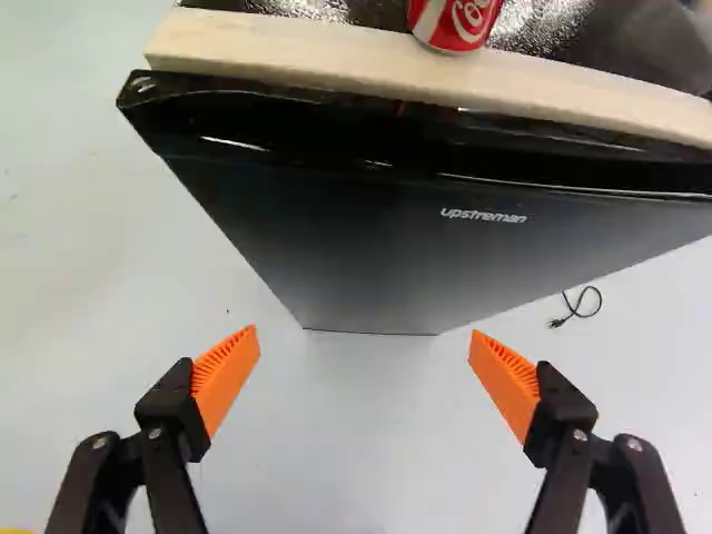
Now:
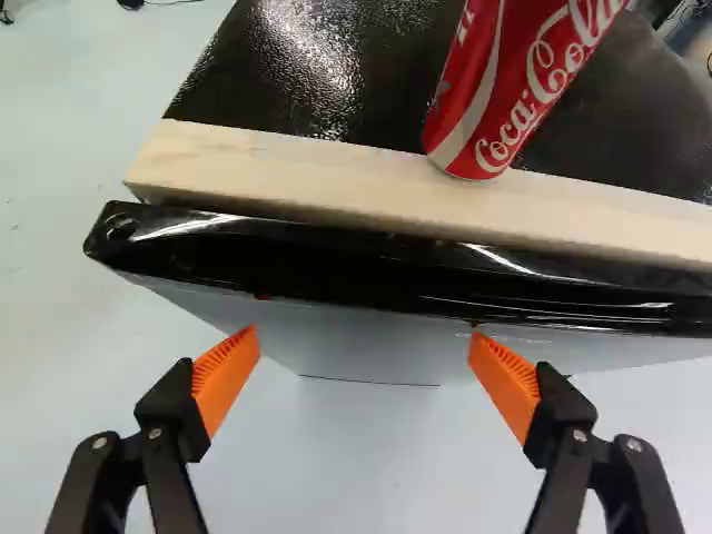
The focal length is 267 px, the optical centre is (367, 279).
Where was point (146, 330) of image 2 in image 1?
[153, 290]
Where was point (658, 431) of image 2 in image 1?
[647, 379]
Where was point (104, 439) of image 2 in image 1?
on the gripper
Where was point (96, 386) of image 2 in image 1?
[109, 342]
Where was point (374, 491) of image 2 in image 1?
[377, 430]
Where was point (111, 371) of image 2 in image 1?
[123, 328]
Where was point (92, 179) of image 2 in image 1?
[88, 145]
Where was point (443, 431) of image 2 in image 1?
[441, 378]
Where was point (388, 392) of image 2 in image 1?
[389, 343]
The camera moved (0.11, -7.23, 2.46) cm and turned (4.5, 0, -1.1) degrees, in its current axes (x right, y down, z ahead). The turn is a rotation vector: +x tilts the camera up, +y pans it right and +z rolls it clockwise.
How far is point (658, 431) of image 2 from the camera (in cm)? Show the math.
Match in image 1: (647, 379)
Lens distortion: too large to triangulate
Estimated depth ≈ 90.9 cm
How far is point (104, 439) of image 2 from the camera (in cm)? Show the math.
Match in image 1: it moves with the camera, so can't triangulate
Estimated depth ≈ 9.8 cm
